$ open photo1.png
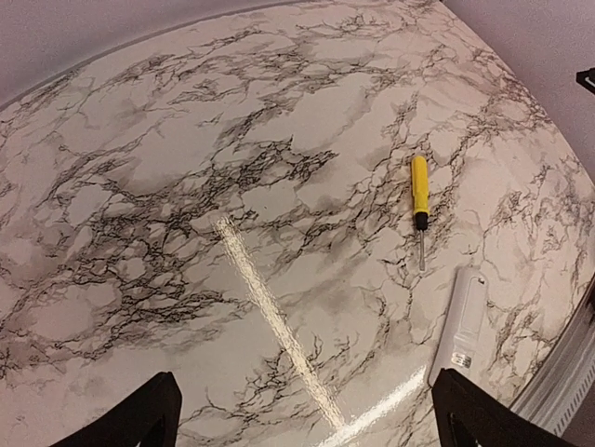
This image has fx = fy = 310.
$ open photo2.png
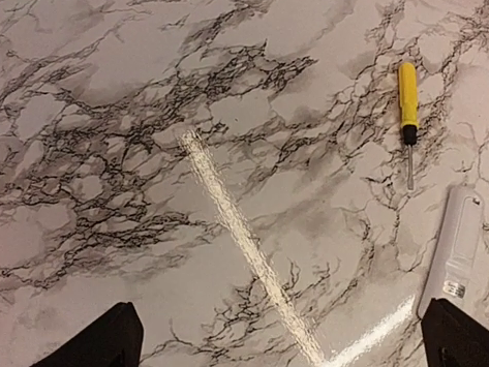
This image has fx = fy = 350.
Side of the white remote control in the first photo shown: right.
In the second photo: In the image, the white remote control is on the right.
